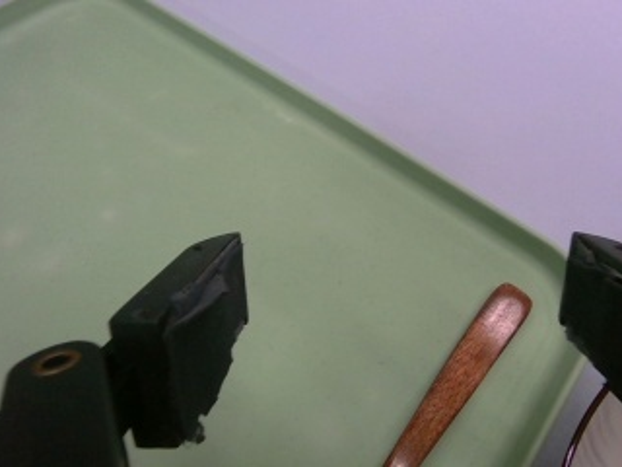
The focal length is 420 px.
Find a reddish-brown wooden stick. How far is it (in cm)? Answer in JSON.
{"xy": [504, 310], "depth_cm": 17.0}
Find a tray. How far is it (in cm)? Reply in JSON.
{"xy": [140, 148], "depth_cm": 21.7}
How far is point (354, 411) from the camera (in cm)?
15.6
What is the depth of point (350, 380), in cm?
16.1
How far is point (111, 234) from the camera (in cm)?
19.3
